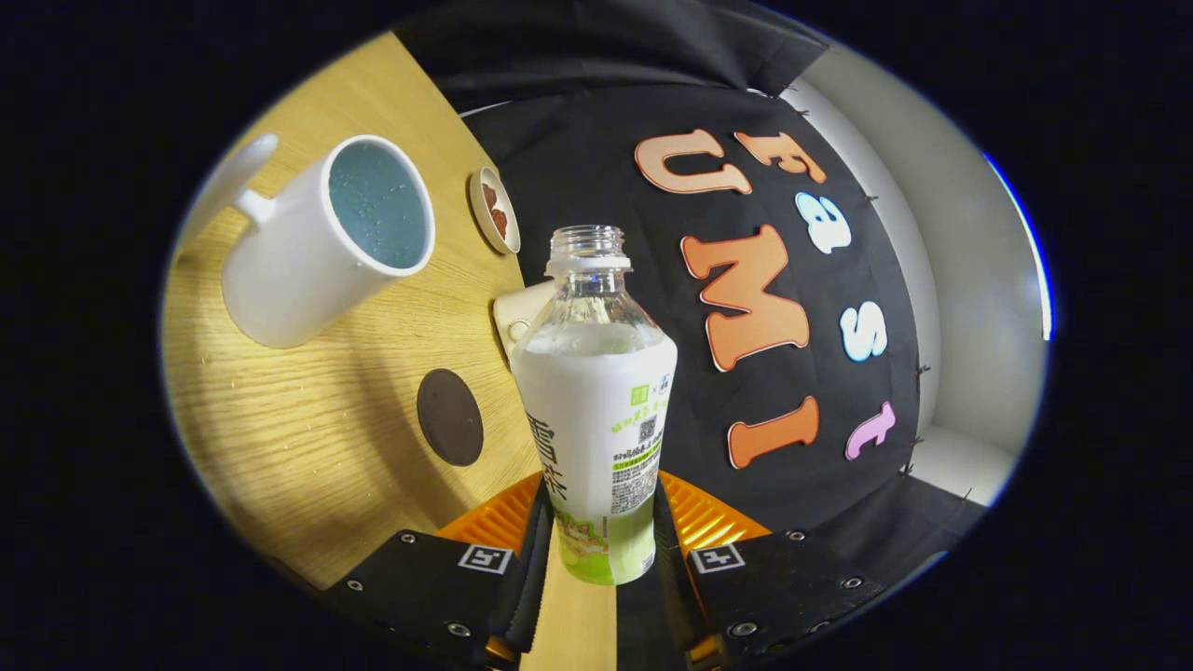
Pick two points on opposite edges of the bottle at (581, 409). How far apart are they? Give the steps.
Actual size: about 4.8 cm
Edges: (530, 423), (671, 385)
Size in pixels = sqrt((671 - 530)^2 + (423 - 385)^2) = 146 px
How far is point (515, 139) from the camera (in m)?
0.568
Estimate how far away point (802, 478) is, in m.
0.566
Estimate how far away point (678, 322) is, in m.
0.559
